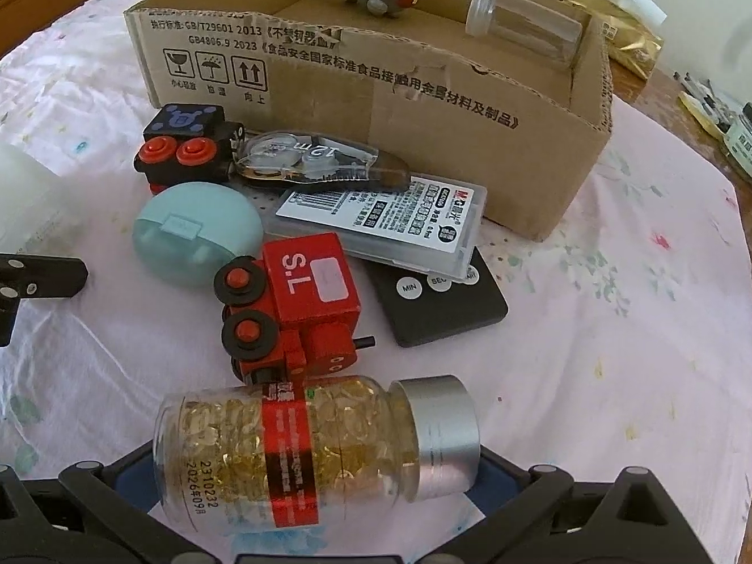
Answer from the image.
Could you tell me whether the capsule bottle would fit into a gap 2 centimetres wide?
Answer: No
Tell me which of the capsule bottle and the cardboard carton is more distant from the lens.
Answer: cardboard carton
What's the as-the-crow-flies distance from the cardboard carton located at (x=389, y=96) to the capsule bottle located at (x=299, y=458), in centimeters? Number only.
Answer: 14.8
